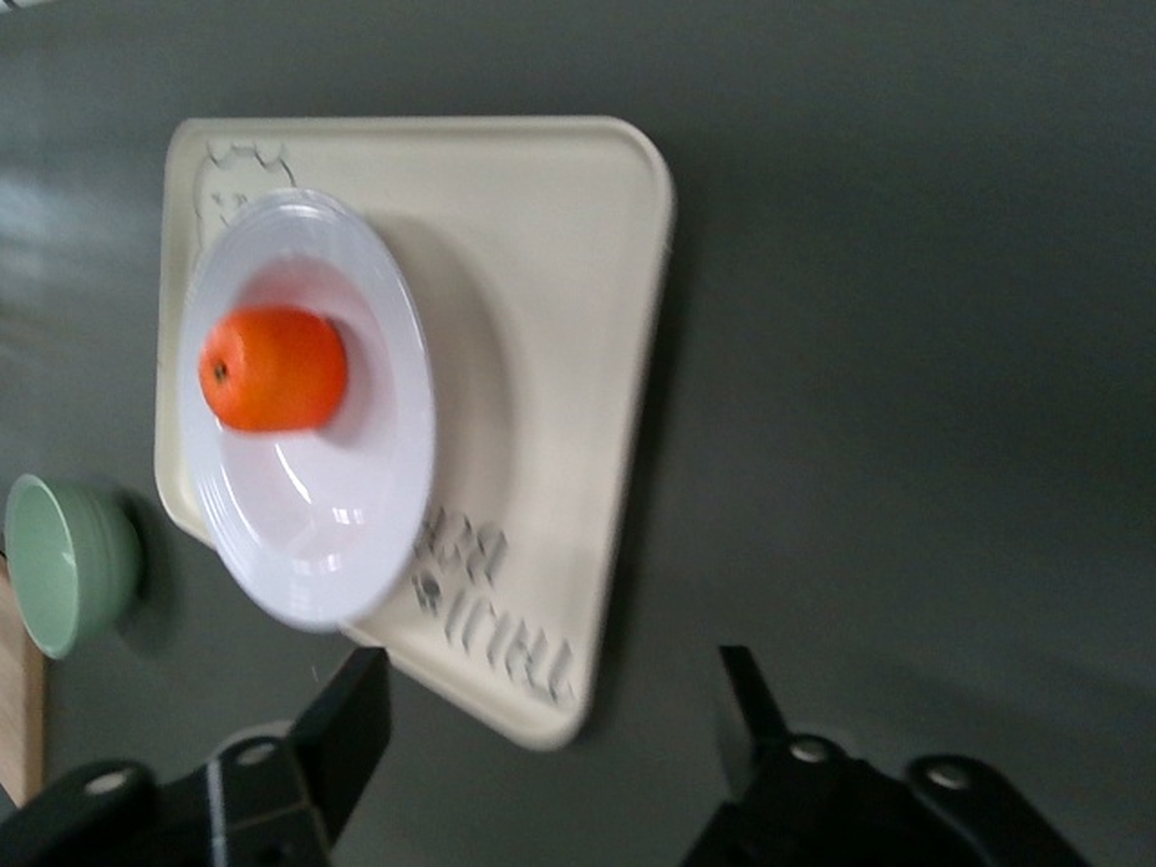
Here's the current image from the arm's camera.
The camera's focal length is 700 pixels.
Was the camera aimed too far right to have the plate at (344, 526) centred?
yes
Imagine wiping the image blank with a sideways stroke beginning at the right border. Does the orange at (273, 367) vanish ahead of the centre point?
no
